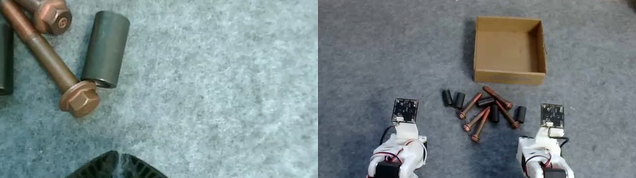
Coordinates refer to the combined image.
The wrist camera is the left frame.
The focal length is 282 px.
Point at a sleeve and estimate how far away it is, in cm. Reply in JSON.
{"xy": [106, 48], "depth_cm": 13.2}
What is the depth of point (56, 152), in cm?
13.8
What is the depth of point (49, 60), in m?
0.137
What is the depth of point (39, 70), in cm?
14.5
